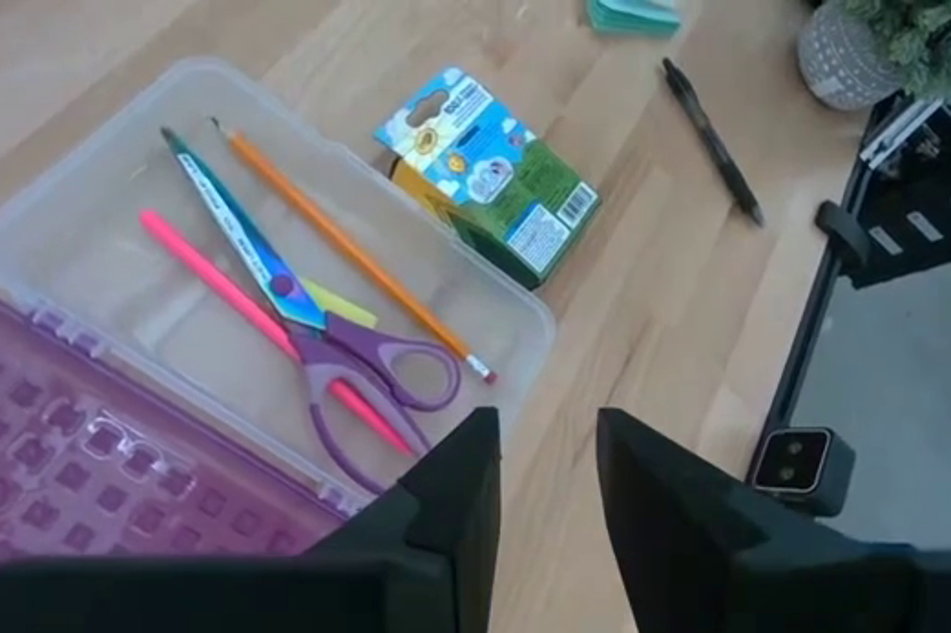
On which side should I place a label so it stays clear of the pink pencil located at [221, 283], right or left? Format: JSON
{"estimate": "right"}

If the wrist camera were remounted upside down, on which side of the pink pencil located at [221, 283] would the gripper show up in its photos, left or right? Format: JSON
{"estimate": "left"}

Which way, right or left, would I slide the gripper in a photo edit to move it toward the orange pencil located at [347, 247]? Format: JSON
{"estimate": "left"}

